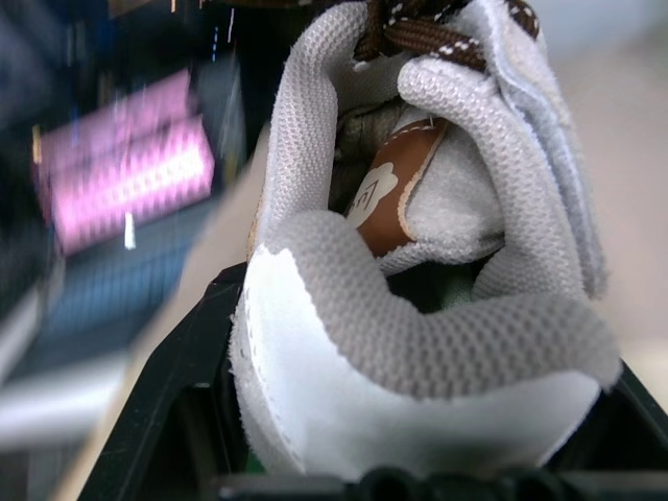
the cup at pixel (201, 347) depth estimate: cup not found
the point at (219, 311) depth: 7.2 cm
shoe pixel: (418, 261)
